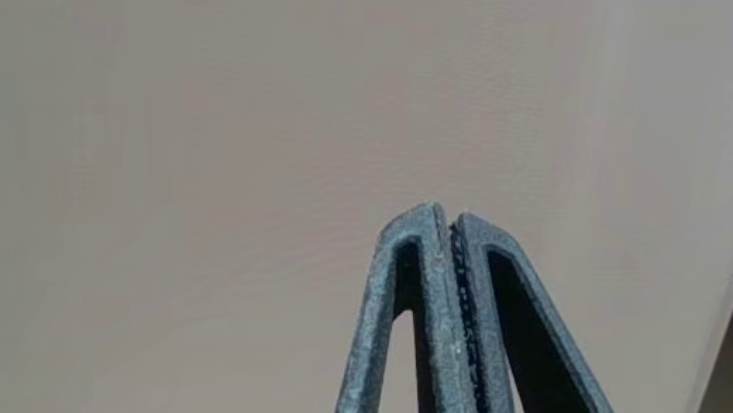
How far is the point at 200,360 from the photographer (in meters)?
0.654

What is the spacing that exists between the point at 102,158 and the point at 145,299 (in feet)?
0.360

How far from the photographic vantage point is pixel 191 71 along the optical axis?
0.543 meters

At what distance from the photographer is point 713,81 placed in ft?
1.689

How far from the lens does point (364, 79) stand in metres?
0.538

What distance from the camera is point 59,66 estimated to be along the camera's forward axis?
21.56 inches

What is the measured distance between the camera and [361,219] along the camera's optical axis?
0.585 meters

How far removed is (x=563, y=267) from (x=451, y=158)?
10.3 cm

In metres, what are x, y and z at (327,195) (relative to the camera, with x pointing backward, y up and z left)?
(-0.579, 0.006, 0.025)

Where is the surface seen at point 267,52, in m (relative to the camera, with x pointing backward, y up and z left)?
(-0.535, 0.087, 0.058)

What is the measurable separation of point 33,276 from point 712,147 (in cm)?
44.7

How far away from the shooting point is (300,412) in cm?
67.3

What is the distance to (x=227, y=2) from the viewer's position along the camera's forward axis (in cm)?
52.1

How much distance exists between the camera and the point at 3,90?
55.7cm

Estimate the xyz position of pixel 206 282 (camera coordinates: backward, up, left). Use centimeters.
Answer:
(-61.9, -5.2, 10.9)

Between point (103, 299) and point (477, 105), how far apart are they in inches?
11.47
